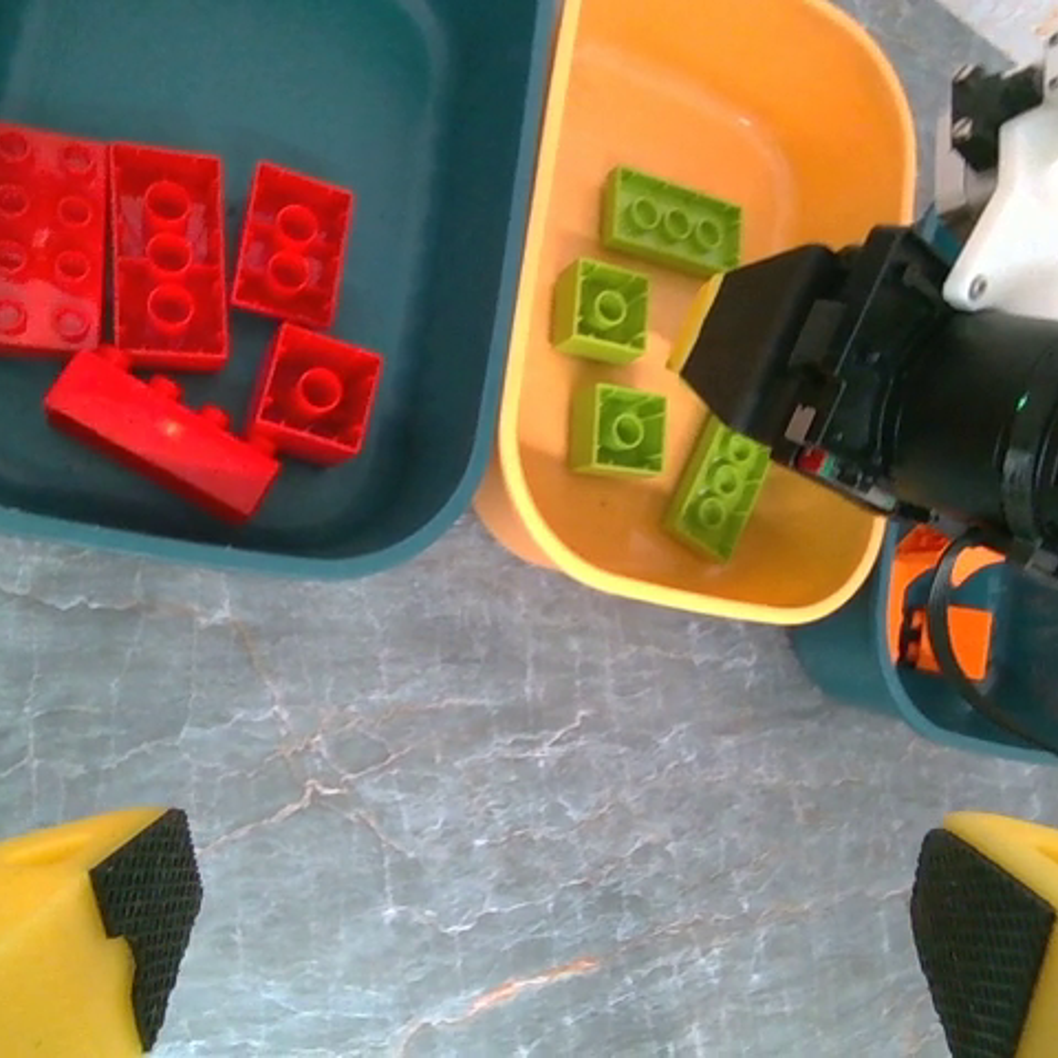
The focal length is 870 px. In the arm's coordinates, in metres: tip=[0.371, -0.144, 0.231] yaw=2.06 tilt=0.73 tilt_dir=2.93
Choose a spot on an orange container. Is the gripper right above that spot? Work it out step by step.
Orange container: pixel (735, 91)
Going straight down, the gripper lands at: (232, 691)
Gap right in the image ~ 0.197 m
Gap up in the image ~ 0.245 m
Image right, in the arm's axes = (cos(yaw), sin(yaw)) = (cos(2.06), sin(2.06)) = (-0.470, 0.883)
Image up, in the arm's axes = (-sin(yaw), cos(yaw)) = (-0.883, -0.470)
Move = gap right * image right + gap up * image up = 0.197 * (-0.470, 0.883) + 0.245 * (-0.883, -0.470) = (-0.309, 0.059) m
New position = tip + move = (0.371, -0.144) + (-0.309, 0.059) = (0.062, -0.085) m
Length of the move = sqrt((-0.309)**2 + 0.059**2) = 0.315 m
Lined up (within 0.02 m)? 0.315 >= 0.02, so no
